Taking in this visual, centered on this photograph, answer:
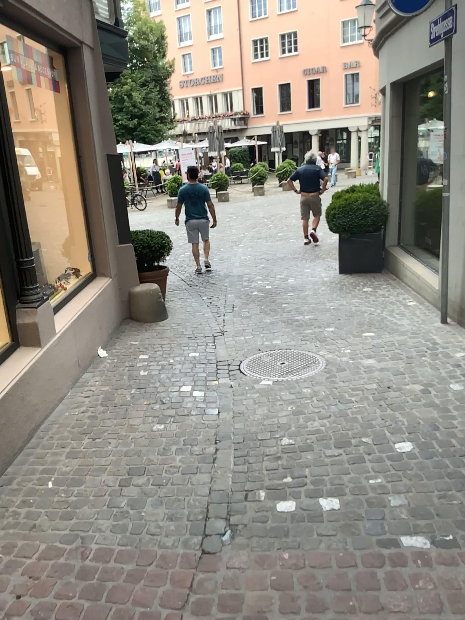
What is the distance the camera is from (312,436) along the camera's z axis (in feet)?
10.4

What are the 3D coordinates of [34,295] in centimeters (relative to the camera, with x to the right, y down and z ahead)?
(-143, -6, 373)

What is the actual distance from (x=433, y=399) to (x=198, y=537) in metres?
1.92

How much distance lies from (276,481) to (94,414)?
4.89 feet

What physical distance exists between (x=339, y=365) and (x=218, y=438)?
1.46 metres

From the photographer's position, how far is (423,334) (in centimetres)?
478

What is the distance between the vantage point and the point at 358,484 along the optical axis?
264cm

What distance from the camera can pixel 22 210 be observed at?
3.57m

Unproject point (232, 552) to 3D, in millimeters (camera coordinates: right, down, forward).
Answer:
(4, 1085, 2240)

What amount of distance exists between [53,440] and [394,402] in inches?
88.5

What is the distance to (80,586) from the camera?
6.79 ft

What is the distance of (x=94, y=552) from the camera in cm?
226

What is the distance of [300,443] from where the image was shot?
3.09m

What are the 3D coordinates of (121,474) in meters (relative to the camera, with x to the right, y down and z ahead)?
(-0.62, 0.96, 2.88)

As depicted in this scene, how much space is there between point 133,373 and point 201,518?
2050mm

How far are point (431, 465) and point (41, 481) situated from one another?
6.91 feet

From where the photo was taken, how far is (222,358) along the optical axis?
4.64 metres

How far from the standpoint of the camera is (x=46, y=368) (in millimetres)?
3510
